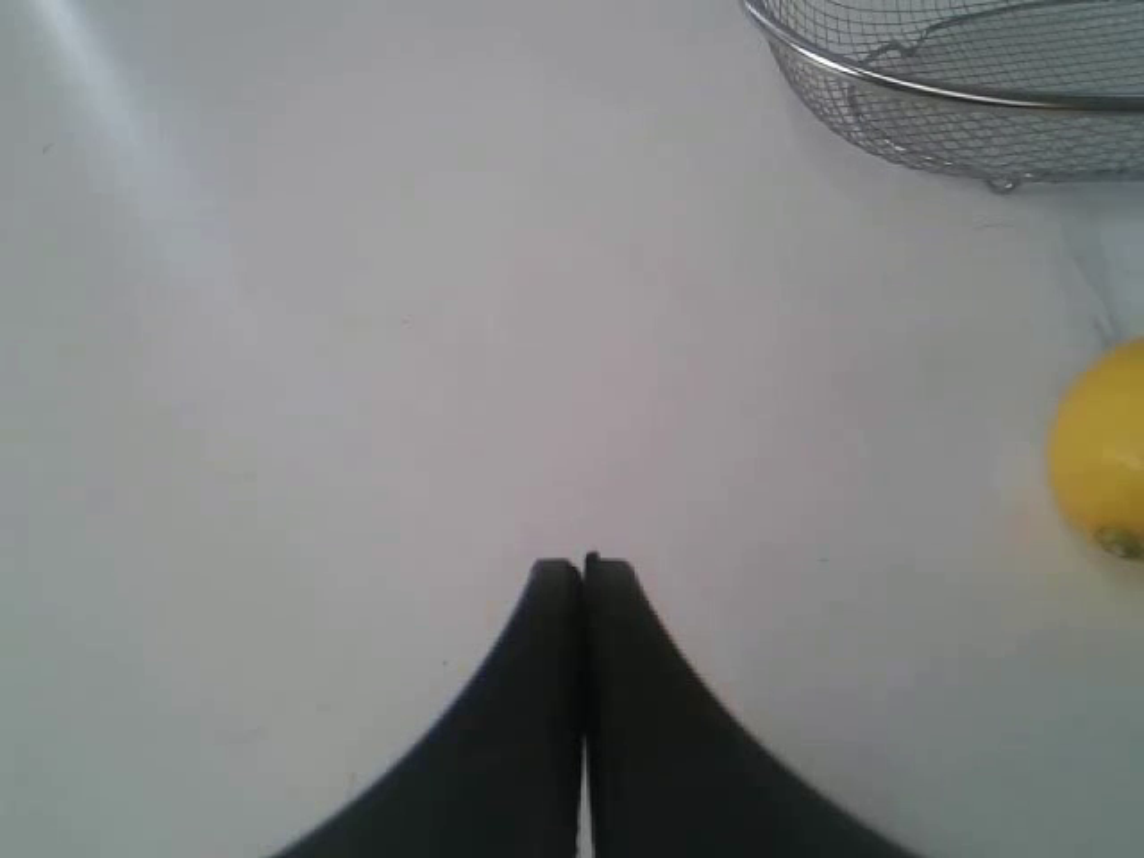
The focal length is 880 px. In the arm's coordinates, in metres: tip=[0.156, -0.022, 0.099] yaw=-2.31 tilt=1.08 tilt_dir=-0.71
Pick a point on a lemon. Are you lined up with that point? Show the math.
Lemon: pixel (1101, 447)
Spot straight below the gripper: (603, 835)
Gap right in the picture ≈ 0.118 m
Gap up in the picture ≈ 0.071 m
Picture right, in the arm's axes = (cos(yaw), sin(yaw)) = (cos(-2.31), sin(-2.31)) = (-0.674, -0.739)
Picture up, in the arm's axes = (-sin(yaw), cos(yaw)) = (0.739, -0.674)
Move = gap right * picture right + gap up * picture up = 0.118 * (-0.674, -0.739) + 0.071 * (0.739, -0.674) = (-0.027, -0.135) m
Target = tip + move = (0.156, -0.022) + (-0.027, -0.135) = (0.129, -0.157) m
Length of the move = sqrt((-0.027)^2 + (-0.135)^2) = 0.138 m
Lined up (within 0.02 m)? 0.138 >= 0.02, so no
